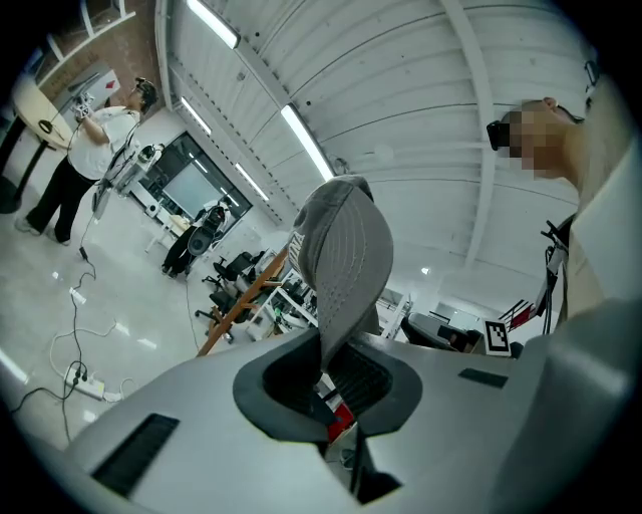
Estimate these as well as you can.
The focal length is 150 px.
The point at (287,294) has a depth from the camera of 8.4 feet.
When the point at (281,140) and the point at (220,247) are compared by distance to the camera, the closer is the point at (281,140).
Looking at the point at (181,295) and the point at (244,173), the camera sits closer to the point at (181,295).
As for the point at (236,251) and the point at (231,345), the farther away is the point at (236,251).
